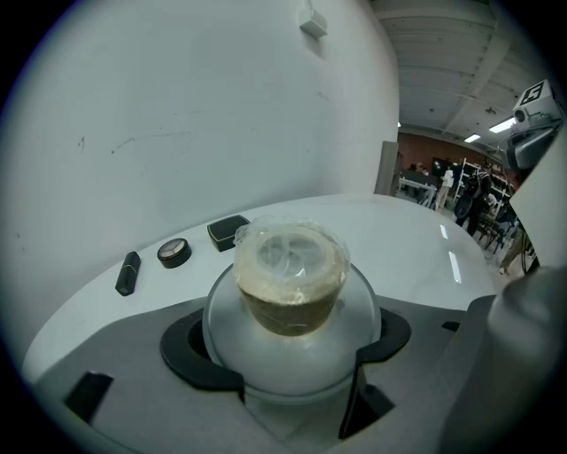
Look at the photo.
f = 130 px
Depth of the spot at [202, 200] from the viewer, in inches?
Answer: 9.4 inches.
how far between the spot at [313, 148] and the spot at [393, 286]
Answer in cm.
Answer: I'd say 41.3 centimeters.
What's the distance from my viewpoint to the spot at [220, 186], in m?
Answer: Estimated at 0.253 meters.
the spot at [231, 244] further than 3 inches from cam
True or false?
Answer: true
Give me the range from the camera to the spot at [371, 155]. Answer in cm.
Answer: Looks like 76.9 centimeters.
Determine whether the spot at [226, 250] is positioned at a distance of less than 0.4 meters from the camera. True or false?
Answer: true
